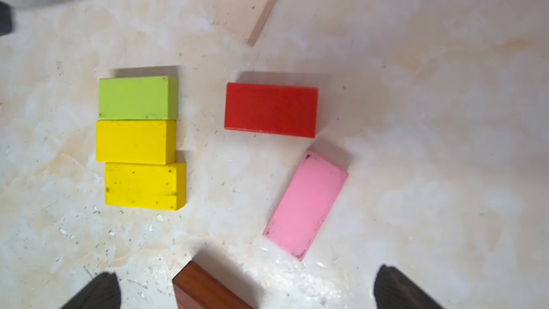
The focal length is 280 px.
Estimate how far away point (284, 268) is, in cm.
19.5
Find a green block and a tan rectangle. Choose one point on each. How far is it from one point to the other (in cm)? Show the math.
Green block: at (129, 97), depth ≈ 21.1 cm
Tan rectangle: at (246, 4), depth ≈ 19.1 cm
Gap in the image plane ≈ 10.5 cm
Depth gap = 21.1 - 19.1 = 2.0 cm
Distance = √(gap in the image plane² + depth gap²) = √(10.5² + 2.0²) = 10.7 cm
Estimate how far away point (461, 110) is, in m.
0.17
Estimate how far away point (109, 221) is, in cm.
23.1
